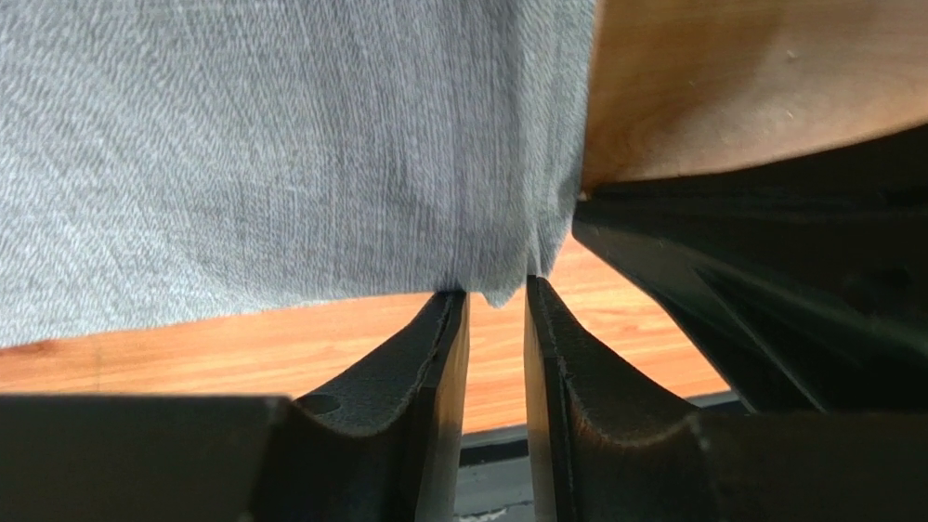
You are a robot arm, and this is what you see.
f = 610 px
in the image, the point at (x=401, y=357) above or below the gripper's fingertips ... Below
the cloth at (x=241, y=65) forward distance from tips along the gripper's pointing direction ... 1 cm
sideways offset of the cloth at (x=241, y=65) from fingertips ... Left: 5 cm
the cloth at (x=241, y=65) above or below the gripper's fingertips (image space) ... Above
